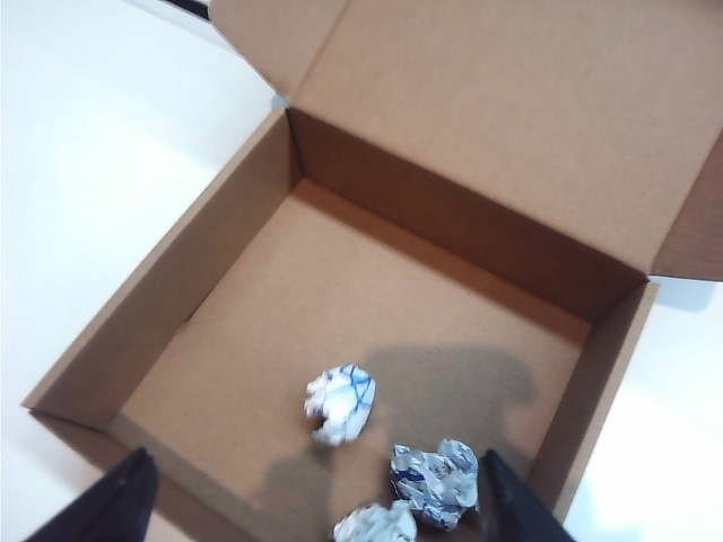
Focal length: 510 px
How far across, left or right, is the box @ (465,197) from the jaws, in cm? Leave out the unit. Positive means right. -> 5.4
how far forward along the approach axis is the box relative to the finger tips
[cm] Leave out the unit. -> 17.3
